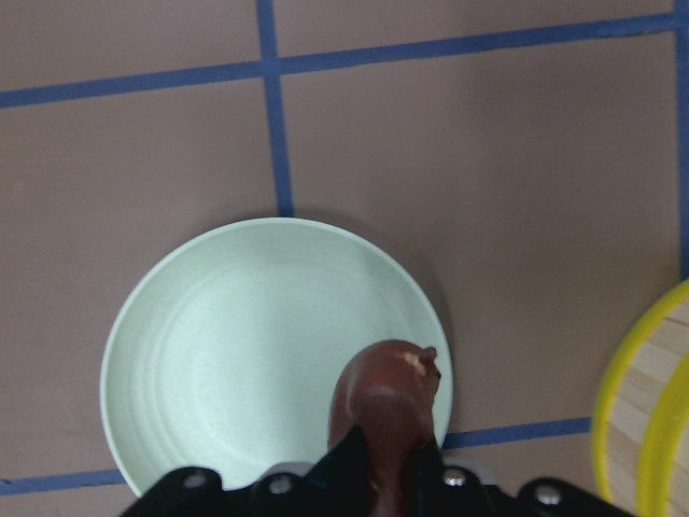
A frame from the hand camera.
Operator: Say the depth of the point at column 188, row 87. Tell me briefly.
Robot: Estimated at 11.6 inches.
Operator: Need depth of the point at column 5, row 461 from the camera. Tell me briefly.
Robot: About 12.2 inches.
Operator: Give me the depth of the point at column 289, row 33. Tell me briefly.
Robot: Approximately 11.6 inches.
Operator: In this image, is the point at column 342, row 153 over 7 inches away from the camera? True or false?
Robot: True
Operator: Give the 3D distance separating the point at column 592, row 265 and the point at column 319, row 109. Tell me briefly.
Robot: About 7.5 inches, straight-line.
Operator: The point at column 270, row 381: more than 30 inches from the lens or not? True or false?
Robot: False
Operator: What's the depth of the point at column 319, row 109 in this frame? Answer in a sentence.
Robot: It's roughly 11.7 inches from the lens.
